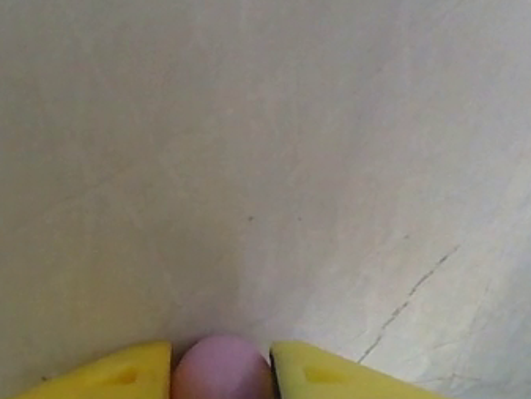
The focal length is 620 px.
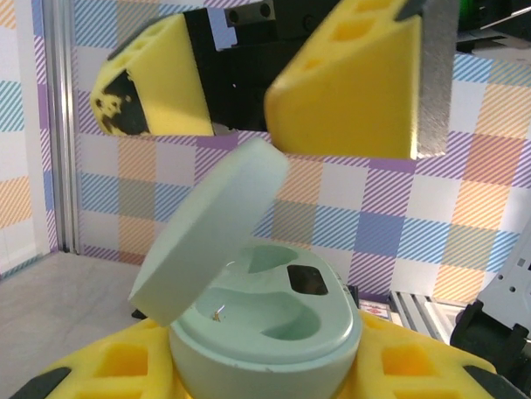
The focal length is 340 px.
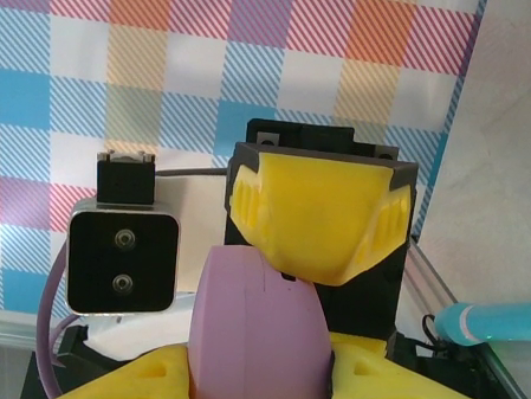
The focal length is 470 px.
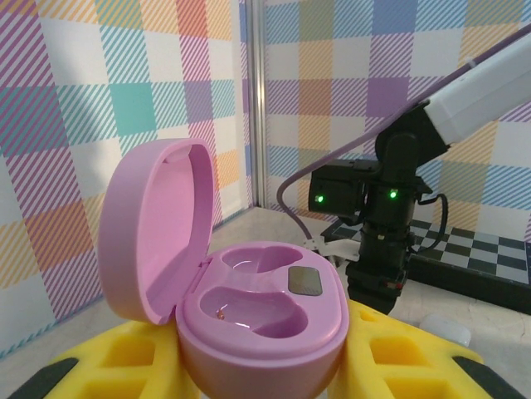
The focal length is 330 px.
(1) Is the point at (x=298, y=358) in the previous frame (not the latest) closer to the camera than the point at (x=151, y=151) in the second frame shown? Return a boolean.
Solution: true
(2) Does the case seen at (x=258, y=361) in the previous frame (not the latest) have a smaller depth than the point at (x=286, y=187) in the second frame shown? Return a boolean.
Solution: true
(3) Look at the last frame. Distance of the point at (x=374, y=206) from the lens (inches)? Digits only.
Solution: 15.3
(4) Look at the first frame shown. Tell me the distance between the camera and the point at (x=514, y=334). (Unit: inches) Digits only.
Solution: 6.0
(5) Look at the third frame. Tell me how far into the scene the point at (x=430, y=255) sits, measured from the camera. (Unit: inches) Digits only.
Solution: 26.7
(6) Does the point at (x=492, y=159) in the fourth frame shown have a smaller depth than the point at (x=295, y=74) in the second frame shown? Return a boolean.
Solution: false
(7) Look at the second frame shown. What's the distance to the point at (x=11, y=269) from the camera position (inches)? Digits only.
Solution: 25.9
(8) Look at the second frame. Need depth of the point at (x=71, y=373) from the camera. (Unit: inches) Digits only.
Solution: 2.4
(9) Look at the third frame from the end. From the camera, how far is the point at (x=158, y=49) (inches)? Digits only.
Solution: 5.6
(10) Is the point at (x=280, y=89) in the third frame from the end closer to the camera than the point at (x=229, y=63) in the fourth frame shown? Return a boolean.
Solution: true
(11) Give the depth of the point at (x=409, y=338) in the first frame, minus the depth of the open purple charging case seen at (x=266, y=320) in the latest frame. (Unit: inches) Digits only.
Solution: 1.8
